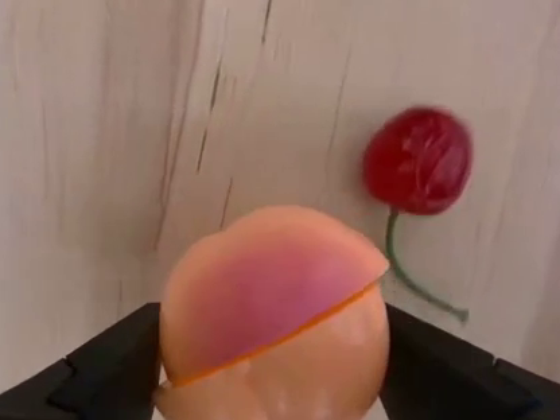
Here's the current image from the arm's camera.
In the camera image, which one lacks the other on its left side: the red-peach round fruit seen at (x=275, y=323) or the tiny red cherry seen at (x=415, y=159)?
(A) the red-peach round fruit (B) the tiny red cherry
(A)
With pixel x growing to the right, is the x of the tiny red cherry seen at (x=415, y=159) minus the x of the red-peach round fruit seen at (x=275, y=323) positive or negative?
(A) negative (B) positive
(B)
